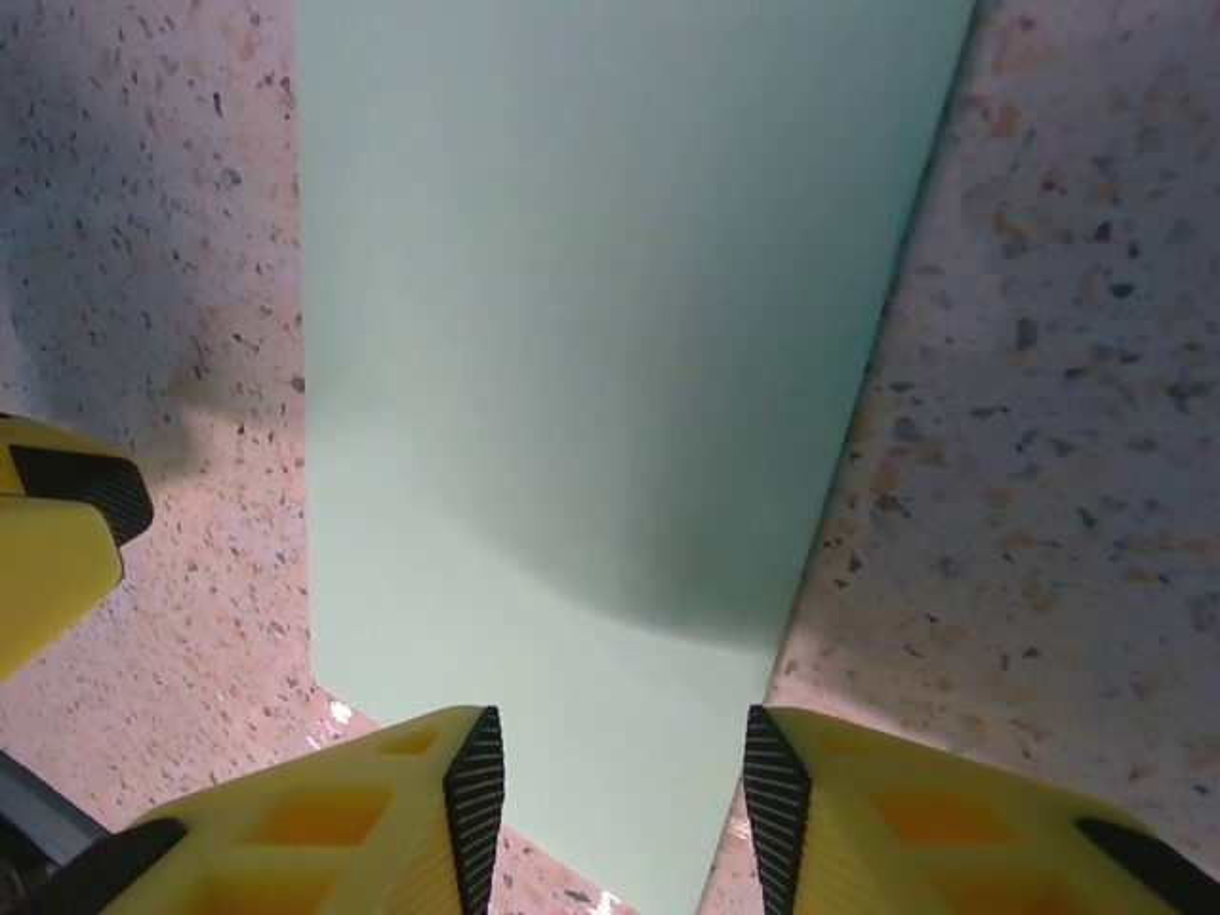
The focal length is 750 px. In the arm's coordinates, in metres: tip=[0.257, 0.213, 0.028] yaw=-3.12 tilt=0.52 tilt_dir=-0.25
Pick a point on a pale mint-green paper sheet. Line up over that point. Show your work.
Pale mint-green paper sheet: at (603, 227)
Spot straight below the gripper: (694, 656)
Error right in the picture ≈ -0.014 m
Error up in the picture ≈ 0.061 m
Picture right, in the arm's axes = (cos(yaw), sin(yaw)) = (cos(-3.12), sin(-3.12)) = (-1.000, -0.022)
Picture up, in the arm's axes = (-sin(yaw), cos(yaw)) = (0.022, -1.000)
Move = error right * picture right + error up * picture up = -0.014 * (-1.000, -0.022) + 0.061 * (0.022, -1.000) = (0.015, -0.061) m
Goal = tip + move = (0.257, 0.213) + (0.015, -0.061) = (0.272, 0.152) m
Length of the move = sqrt(0.015^2 + (-0.061)^2) = 0.063 m
Already lined up (within 0.02 m)? 0.063 >= 0.02, so no
